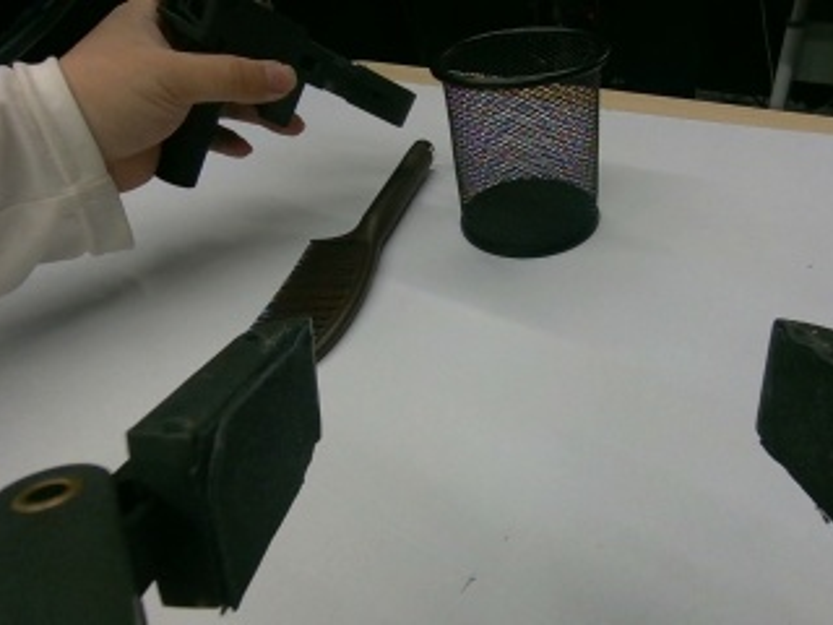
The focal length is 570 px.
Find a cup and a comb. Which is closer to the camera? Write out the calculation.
Cup: pixel (521, 110), depth ≈ 26.1 cm
Comb: pixel (321, 292), depth ≈ 29.8 cm
Compare the depths: 26.1 < 29.8
Closer to the camera: cup
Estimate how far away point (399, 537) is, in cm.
19.7
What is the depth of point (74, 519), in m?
0.054
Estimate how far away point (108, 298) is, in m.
0.325
